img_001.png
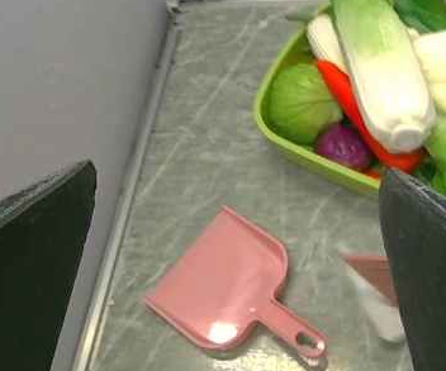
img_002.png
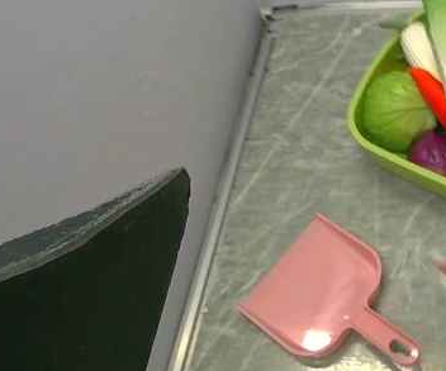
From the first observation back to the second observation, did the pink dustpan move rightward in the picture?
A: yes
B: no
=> A: yes
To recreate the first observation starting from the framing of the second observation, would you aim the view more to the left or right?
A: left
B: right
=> B: right
